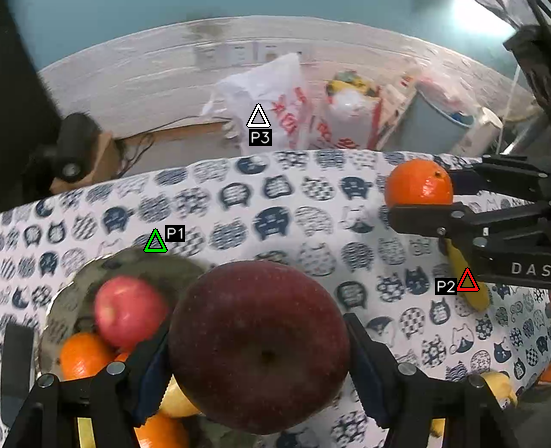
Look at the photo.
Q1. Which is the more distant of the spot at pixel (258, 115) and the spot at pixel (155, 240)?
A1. The spot at pixel (258, 115).

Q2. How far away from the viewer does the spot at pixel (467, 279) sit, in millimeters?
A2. 270 millimeters.

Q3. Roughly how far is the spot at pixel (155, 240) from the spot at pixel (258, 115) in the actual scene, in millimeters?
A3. 490 millimeters.

